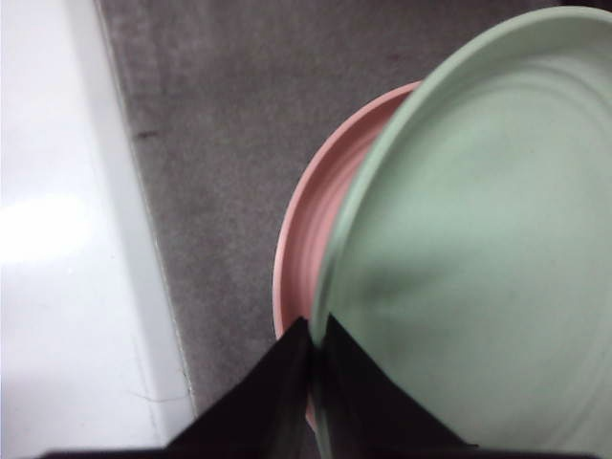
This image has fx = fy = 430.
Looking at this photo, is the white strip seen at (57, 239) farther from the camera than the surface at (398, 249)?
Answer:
yes
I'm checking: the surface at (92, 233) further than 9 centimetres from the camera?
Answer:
yes
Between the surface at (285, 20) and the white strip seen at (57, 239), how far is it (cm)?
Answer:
approx. 15.6 centimetres
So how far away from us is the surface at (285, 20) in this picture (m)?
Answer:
approx. 0.229 metres
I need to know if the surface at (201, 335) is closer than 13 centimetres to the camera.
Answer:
no
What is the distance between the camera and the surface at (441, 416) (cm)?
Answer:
approx. 16.7 centimetres
